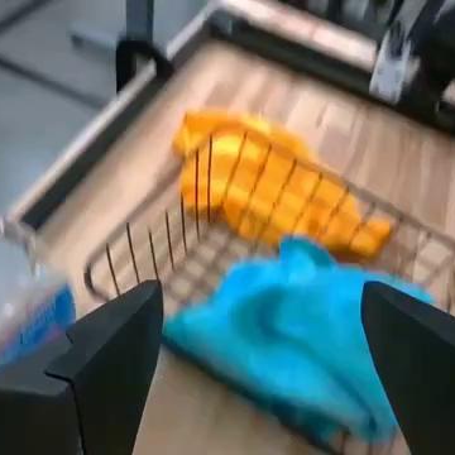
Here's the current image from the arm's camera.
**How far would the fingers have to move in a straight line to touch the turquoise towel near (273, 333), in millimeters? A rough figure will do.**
204

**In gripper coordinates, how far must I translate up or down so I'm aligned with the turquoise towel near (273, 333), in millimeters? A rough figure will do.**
120 down

